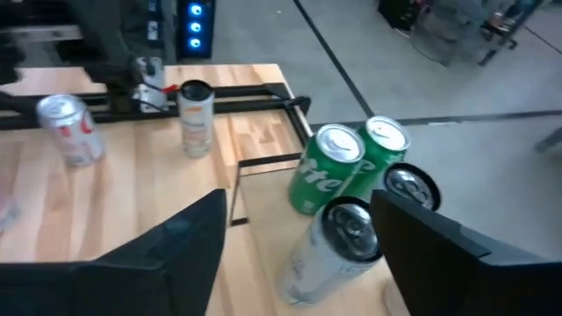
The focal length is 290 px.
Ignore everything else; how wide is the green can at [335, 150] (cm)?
5.5cm

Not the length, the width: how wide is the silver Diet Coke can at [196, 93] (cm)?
5.5cm

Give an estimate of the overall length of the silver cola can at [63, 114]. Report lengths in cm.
13.0cm

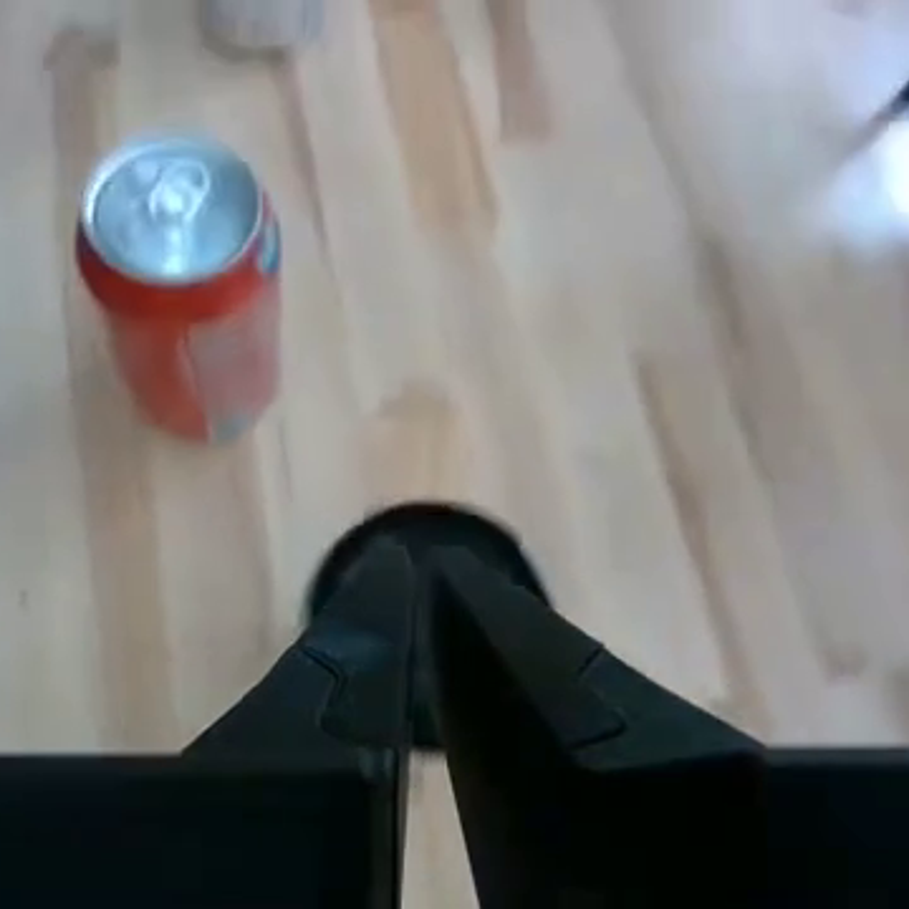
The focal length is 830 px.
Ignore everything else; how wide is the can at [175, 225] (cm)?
5.7cm

